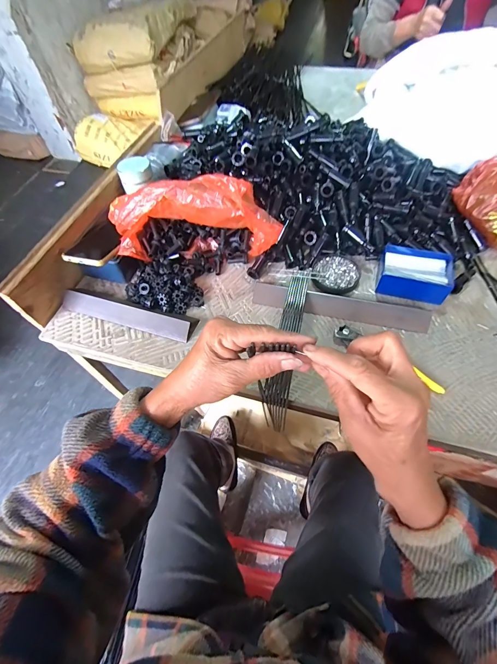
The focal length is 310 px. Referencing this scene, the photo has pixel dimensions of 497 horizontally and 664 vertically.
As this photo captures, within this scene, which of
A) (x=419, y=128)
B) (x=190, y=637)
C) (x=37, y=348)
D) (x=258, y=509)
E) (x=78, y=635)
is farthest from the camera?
(x=37, y=348)

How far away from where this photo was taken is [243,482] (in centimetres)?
111.0

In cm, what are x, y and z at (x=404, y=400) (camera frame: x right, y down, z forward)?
(10.3, 4.5, 20.5)

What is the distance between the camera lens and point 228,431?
103.0 cm

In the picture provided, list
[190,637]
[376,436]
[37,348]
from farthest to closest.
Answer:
[37,348], [190,637], [376,436]

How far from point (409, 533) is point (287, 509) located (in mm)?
929

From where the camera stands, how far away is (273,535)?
100.5 cm

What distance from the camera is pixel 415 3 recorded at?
118.2 centimetres

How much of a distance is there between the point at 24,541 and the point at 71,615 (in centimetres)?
7.4

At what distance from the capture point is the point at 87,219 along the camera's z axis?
0.58 meters

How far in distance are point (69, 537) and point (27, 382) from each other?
1468mm

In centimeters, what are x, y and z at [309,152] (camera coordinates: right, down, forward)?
(11.7, -34.6, 60.1)

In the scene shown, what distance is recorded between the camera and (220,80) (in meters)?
1.00

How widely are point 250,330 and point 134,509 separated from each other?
21.4cm

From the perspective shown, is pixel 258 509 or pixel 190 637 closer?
pixel 190 637

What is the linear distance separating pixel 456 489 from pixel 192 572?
0.44m

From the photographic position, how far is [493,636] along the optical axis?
8.91 inches

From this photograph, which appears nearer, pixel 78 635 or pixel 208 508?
pixel 78 635

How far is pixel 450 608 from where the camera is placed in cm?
24.1

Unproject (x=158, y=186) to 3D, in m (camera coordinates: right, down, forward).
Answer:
(-0.145, -0.234, 0.503)

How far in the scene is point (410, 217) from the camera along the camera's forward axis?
58.3 centimetres

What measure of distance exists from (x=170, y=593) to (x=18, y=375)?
4.534 ft

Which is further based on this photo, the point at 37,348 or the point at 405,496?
the point at 37,348
